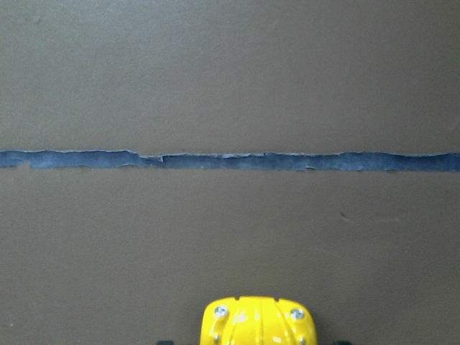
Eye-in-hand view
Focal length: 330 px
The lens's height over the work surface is 16.4 cm.
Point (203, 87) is 0.0 cm above the work surface.
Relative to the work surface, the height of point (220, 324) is 1.8 cm.
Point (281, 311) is 1.6 cm above the work surface.
